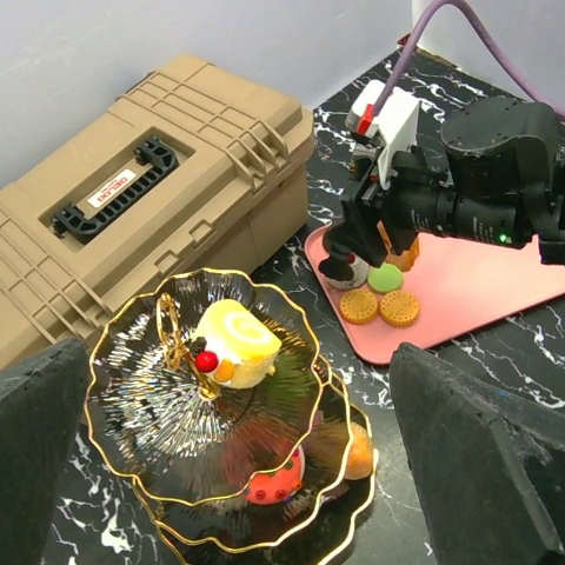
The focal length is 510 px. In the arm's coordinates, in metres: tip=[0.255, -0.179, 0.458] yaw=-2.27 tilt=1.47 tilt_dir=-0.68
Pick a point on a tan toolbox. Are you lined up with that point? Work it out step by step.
Tan toolbox: at (110, 224)
Going straight down, the gripper lands at: (308, 523)
Gap right in the image ≈ -0.179 m
Gap up in the image ≈ 0.275 m
Image right, in the arm's axes = (cos(yaw), sin(yaw)) = (cos(-2.27), sin(-2.27)) = (-0.644, -0.765)
Image up, in the arm's axes = (-sin(yaw), cos(yaw)) = (0.765, -0.644)
Move = gap right · image right + gap up · image up = -0.179 · (-0.644, -0.765) + 0.275 · (0.765, -0.644) = (0.326, -0.040) m
New position = tip + move = (0.255, -0.179) + (0.326, -0.040) = (0.581, -0.219) m
Length of the move = √(0.326² + (-0.040)²) = 0.328 m
Lined up (within 0.02 m)? 0.328 ≥ 0.02, so no
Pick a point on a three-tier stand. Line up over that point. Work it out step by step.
Three-tier stand: at (145, 412)
Going straight down, the gripper lands at: (308, 523)
Gap right in the image ≈ -0.100 m
Gap up in the image ≈ 0.056 m
Image right, in the arm's axes = (cos(yaw), sin(yaw)) = (cos(-2.27), sin(-2.27)) = (-0.644, -0.765)
Image up, in the arm's axes = (-sin(yaw), cos(yaw)) = (0.765, -0.644)
Move = gap right · image right + gap up · image up = -0.100 · (-0.644, -0.765) + 0.056 · (0.765, -0.644) = (0.107, 0.040) m
New position = tip + move = (0.255, -0.179) + (0.107, 0.040) = (0.362, -0.139) m
Length of the move = √(0.107² + 0.040²) = 0.114 m
Lined up already (within 0.02 m)? 0.114 ≥ 0.02, so no
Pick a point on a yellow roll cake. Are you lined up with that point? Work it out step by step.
Yellow roll cake: at (240, 339)
Going straight down, the gripper lands at: (308, 523)
Gap right in the image ≈ -0.029 m
Gap up in the image ≈ 0.092 m
Image right, in the arm's axes = (cos(yaw), sin(yaw)) = (cos(-2.27), sin(-2.27)) = (-0.644, -0.765)
Image up, in the arm's axes = (-sin(yaw), cos(yaw)) = (0.765, -0.644)
Move = gap right · image right + gap up · image up = -0.029 · (-0.644, -0.765) + 0.092 · (0.765, -0.644) = (0.089, -0.037) m
New position = tip + move = (0.255, -0.179) + (0.089, -0.037) = (0.344, -0.216) m
Length of the move = √(0.089² + (-0.037)²) = 0.096 m
Lined up (within 0.02 m)? 0.096 ≥ 0.02, so no
